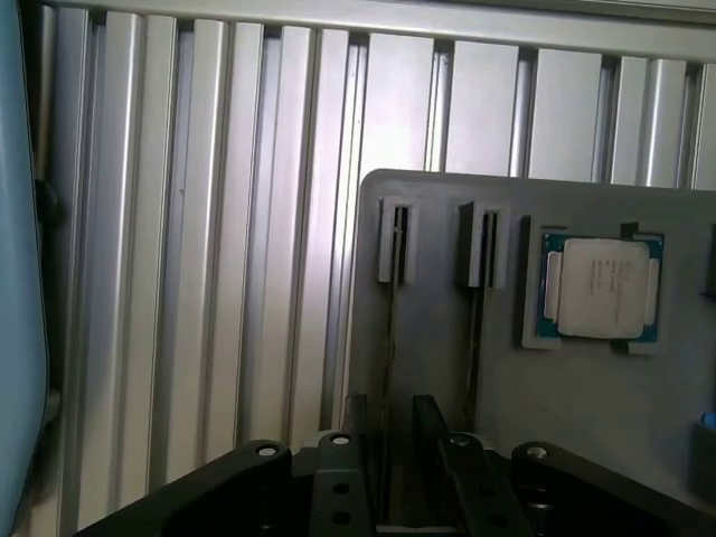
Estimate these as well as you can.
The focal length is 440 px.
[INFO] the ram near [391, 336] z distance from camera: 19.6 centimeters
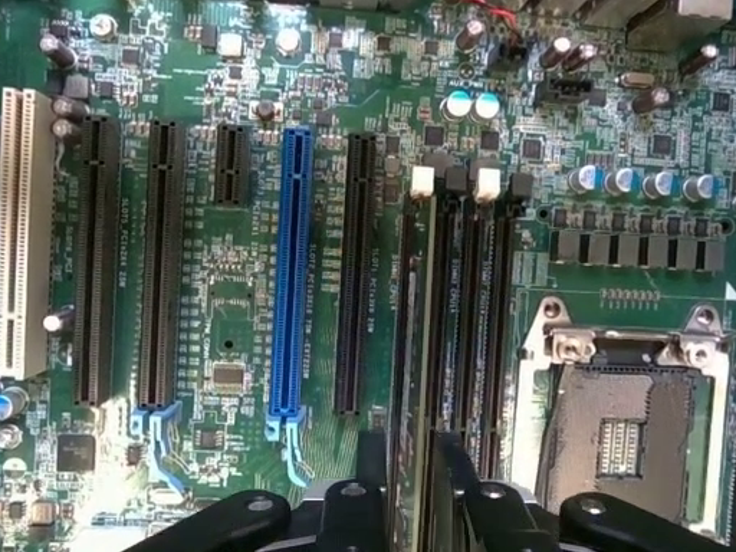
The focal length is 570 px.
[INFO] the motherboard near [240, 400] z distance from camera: 18.6 centimeters
